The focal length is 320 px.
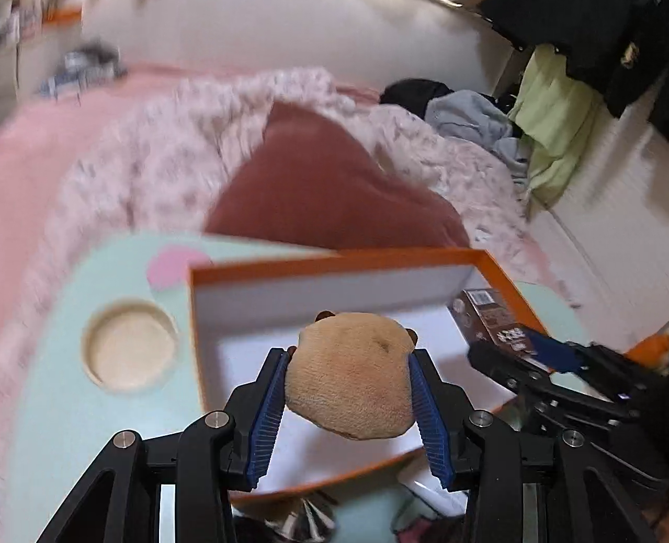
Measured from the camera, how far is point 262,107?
78.1cm

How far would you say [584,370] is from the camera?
14.9cm

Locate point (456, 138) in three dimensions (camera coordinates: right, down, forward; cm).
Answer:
(41.1, -45.2, 97.1)

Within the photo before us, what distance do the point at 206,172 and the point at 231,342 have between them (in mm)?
399

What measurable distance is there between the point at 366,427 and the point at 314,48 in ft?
4.222

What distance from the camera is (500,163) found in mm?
933

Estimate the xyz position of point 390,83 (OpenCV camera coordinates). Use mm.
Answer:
(219, -759, 1129)

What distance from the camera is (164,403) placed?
16.5cm

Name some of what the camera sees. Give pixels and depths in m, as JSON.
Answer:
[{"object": "orange box", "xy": [341, 261], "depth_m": 0.209}, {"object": "tan plush toy", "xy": [350, 375], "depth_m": 0.103}]

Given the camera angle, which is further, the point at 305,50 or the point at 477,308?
the point at 305,50

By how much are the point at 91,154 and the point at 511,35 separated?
1.308m

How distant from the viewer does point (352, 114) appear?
82.2cm

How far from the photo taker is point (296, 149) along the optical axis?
1.129ft

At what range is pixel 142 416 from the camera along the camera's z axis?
0.154 meters

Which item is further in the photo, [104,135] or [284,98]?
[284,98]

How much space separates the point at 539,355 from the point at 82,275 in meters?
0.344

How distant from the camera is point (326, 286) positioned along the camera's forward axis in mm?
220

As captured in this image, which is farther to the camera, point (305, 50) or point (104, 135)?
point (305, 50)
